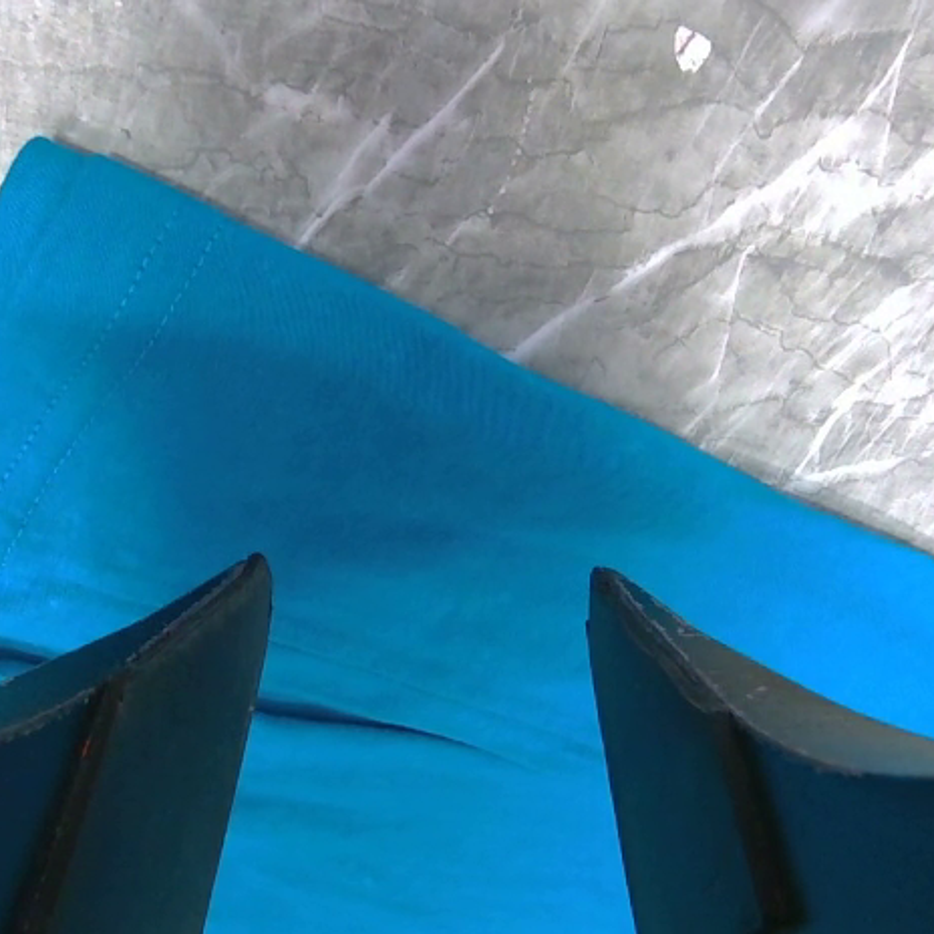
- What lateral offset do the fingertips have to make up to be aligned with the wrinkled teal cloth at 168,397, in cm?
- 4.7 cm left.
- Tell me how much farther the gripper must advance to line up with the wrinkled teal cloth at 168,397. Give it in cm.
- 2.1 cm.
